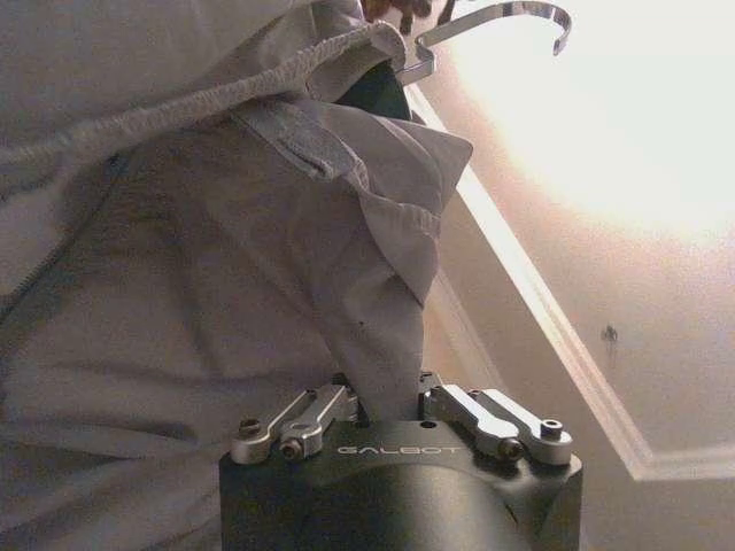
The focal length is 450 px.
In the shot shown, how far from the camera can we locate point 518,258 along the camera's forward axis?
89.92 inches

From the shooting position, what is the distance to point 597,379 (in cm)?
205.9

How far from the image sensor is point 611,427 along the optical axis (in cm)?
201.3

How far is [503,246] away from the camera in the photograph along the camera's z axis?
232.7 centimetres
